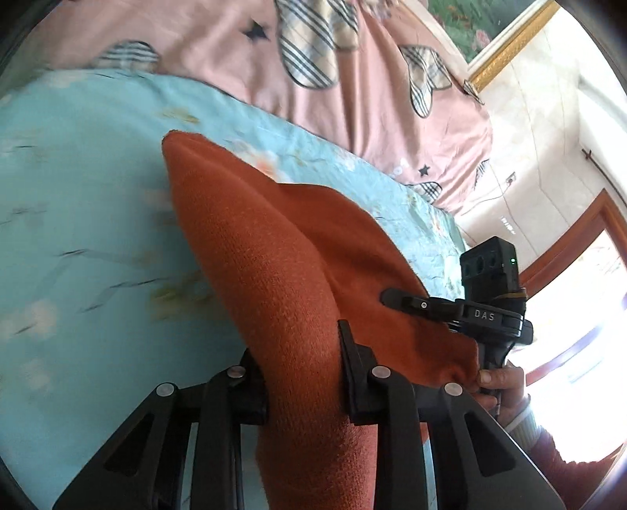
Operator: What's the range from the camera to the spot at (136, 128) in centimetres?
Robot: Looks like 22.9 centimetres.
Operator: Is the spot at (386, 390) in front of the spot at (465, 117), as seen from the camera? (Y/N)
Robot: Y
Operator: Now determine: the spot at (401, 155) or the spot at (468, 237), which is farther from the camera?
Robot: the spot at (468, 237)
